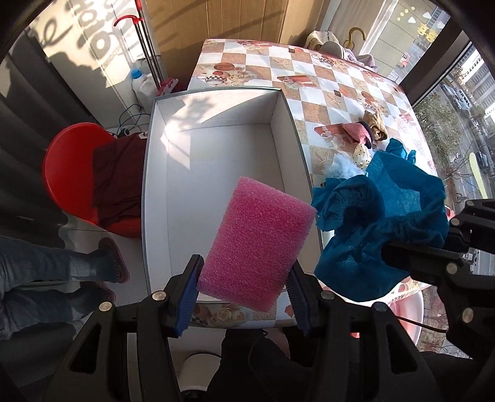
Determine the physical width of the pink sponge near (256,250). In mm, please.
45 mm.
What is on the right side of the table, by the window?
It is a crumpled blue plastic bag.
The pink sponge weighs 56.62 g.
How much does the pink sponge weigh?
56.62 g
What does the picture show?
A gripper holds a pink sponge over an open white box beside a checkered tablecloth, with a blue bag on the right and a red chair on the left.
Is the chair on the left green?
No, it's red.
